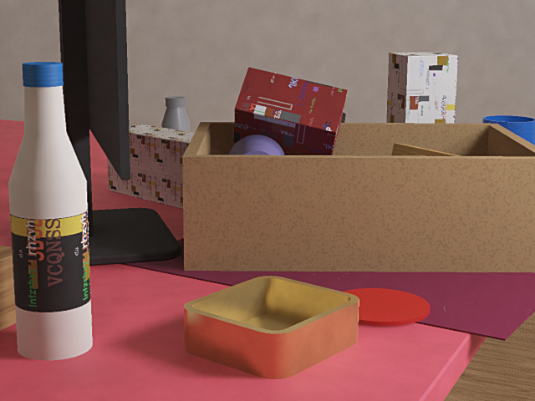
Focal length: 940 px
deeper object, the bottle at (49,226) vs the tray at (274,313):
The tray
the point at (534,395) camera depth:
2374 millimetres
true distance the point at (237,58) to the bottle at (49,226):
3536 millimetres
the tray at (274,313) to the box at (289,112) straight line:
337 millimetres
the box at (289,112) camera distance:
1109 millimetres
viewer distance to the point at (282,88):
1127 millimetres
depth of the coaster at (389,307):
855 millimetres
